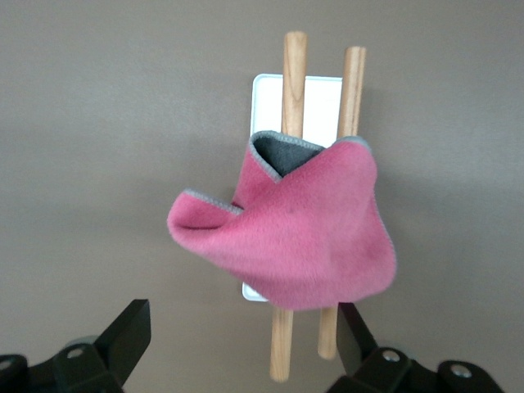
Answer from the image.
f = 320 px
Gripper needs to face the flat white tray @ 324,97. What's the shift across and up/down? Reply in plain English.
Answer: Adjust 71 mm right and 151 mm up.
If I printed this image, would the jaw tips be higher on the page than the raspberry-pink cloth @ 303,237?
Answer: No.
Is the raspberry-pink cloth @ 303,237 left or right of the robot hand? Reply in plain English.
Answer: Hmm, right.
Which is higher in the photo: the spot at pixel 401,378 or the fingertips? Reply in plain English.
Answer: In the photo, the fingertips appear higher than the spot at pixel 401,378.
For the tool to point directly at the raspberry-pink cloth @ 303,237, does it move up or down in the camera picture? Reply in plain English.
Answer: Go up to aim at the raspberry-pink cloth @ 303,237.
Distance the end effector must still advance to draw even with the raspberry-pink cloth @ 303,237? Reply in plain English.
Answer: The raspberry-pink cloth @ 303,237: 38 mm.
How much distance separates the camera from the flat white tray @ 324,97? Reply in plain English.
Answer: That's 321 mm.
